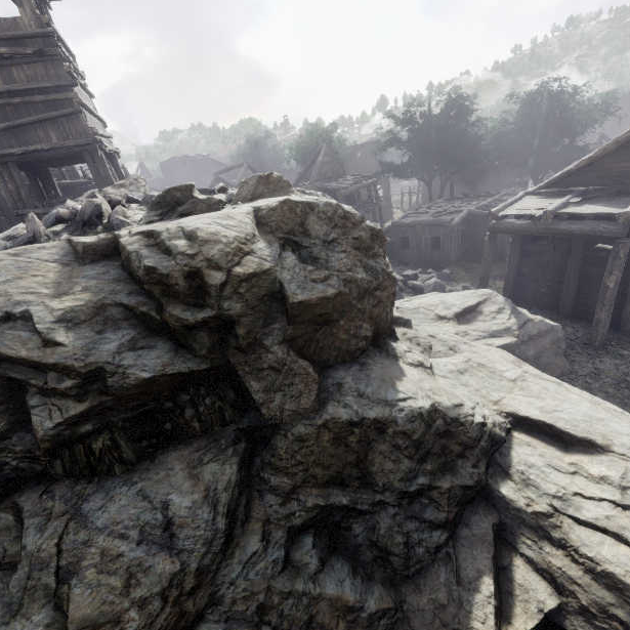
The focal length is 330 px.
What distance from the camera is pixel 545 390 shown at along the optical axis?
25.6ft

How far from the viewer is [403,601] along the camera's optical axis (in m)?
4.92

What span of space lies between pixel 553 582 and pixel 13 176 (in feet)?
62.8

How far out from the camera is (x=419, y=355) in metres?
9.23

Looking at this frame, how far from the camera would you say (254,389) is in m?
5.67

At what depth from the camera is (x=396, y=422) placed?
5740 mm

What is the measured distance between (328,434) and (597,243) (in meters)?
14.0

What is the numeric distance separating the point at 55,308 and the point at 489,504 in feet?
26.5

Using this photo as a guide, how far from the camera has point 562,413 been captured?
22.7 ft

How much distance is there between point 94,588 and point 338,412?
379 centimetres

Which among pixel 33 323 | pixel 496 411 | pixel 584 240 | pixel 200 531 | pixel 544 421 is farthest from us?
pixel 584 240

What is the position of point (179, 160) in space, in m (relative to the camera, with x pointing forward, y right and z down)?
(64.04, -26.21, -30.02)

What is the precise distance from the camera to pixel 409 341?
1015cm

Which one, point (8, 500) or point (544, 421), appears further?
point (544, 421)

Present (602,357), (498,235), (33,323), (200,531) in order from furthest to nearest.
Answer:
(498,235) > (602,357) > (33,323) > (200,531)

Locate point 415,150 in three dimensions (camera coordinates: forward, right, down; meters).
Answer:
(35.46, 10.86, -17.82)

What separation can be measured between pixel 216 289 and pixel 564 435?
718 cm

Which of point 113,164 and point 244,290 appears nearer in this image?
point 244,290

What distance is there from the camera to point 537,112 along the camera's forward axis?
27730 mm

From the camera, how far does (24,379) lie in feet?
16.2

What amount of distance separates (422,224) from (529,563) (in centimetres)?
1994

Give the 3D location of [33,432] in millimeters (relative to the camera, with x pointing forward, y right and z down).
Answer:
(5159, -4412, 1845)

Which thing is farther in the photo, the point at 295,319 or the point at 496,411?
the point at 496,411
